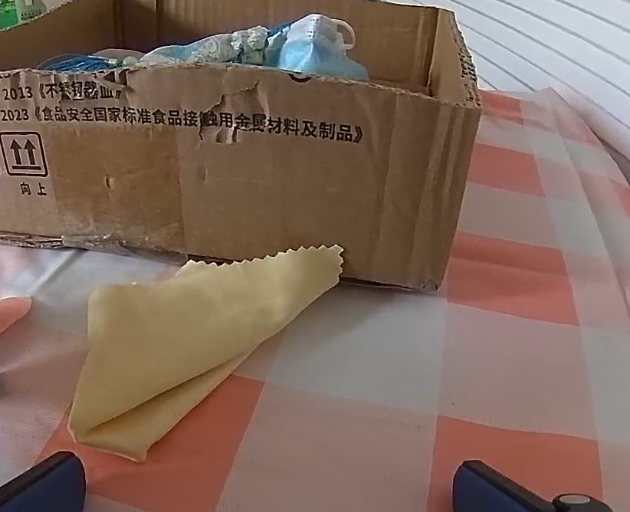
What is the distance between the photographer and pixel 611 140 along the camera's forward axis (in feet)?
1.408

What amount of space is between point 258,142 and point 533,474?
0.444ft

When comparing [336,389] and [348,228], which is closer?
[336,389]

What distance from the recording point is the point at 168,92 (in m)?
0.179

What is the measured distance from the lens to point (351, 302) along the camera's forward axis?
213 mm

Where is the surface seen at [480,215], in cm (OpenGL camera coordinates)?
(8.2, 2.1, -27.5)

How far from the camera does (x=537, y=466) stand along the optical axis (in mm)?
155

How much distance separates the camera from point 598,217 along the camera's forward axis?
11.47 inches

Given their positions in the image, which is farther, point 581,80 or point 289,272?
point 581,80

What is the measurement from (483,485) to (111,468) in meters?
0.100

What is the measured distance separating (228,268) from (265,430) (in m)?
0.062

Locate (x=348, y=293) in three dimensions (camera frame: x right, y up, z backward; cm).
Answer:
(1.3, -1.4, -21.7)

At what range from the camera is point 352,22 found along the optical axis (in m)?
0.387

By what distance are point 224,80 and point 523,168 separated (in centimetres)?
21.7

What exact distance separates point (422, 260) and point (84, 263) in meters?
0.132

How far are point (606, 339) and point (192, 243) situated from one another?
0.167m

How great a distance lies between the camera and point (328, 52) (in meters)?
0.297

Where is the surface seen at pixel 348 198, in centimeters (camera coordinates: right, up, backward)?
(1.1, 2.0, -19.3)

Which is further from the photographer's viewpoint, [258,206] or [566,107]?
[566,107]

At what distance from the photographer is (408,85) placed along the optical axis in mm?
404

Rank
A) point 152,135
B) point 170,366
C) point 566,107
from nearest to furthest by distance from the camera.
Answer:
point 170,366 → point 152,135 → point 566,107

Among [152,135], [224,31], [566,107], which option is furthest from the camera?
[566,107]

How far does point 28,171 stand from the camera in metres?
0.204
